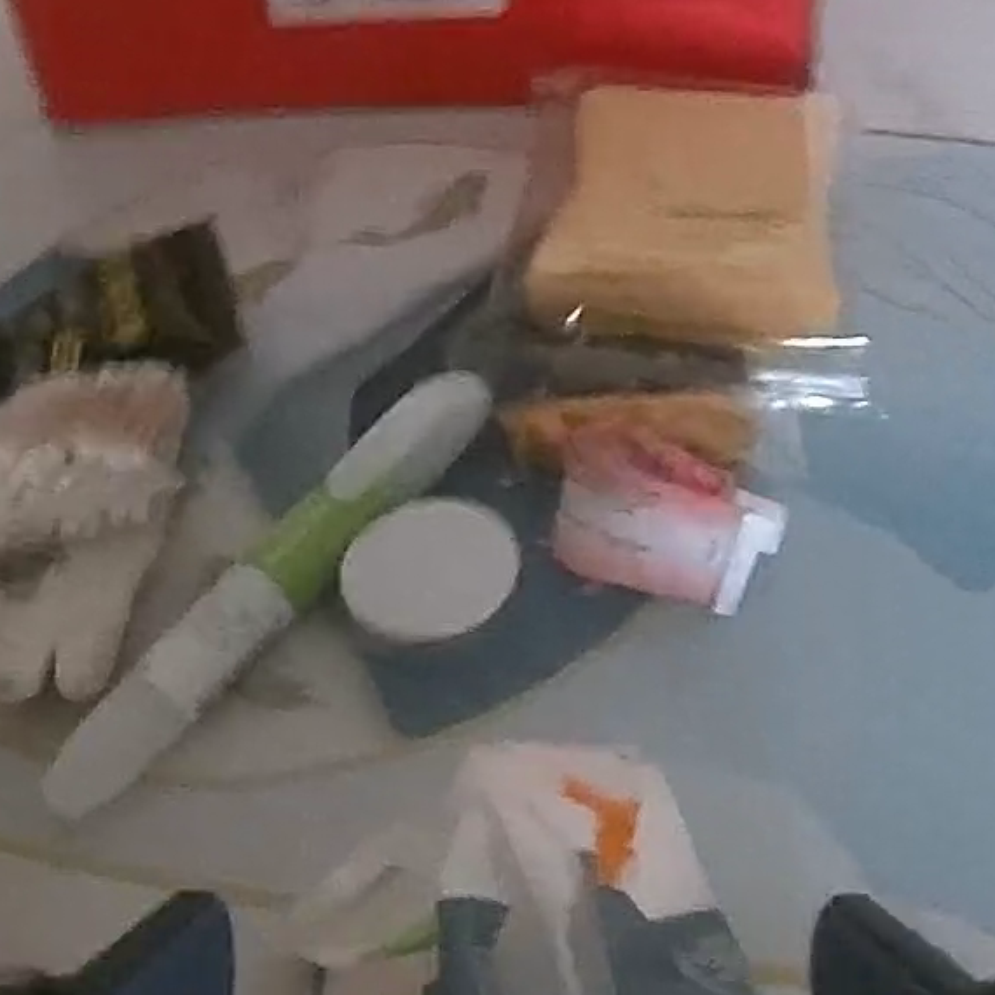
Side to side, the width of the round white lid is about 3.9 centimeters.
